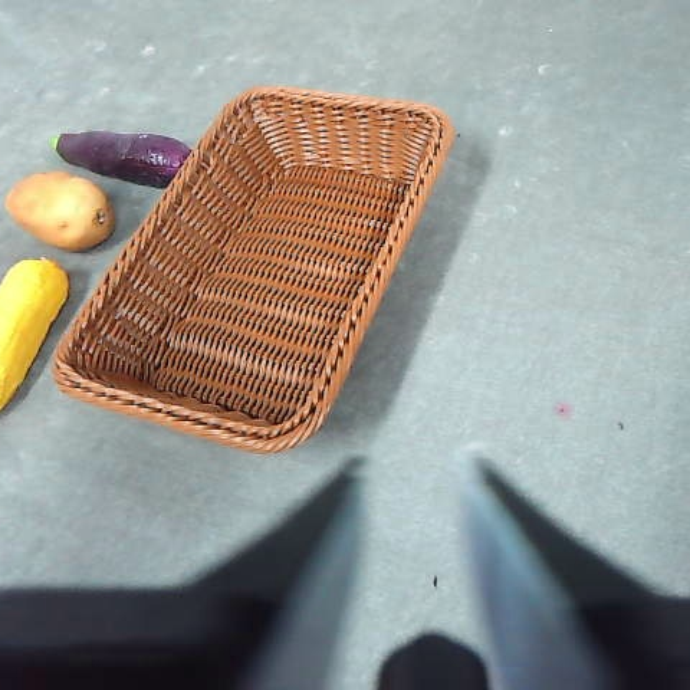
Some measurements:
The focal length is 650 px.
Q: Hand placement for shoving the yellow corn cob toward the gripper: left or right side of it, from the camera's view?
A: left
B: right
A: A
Q: If the image were rotated 180 degrees, which side would the yellow corn cob be on, right or left?
A: left
B: right
A: B
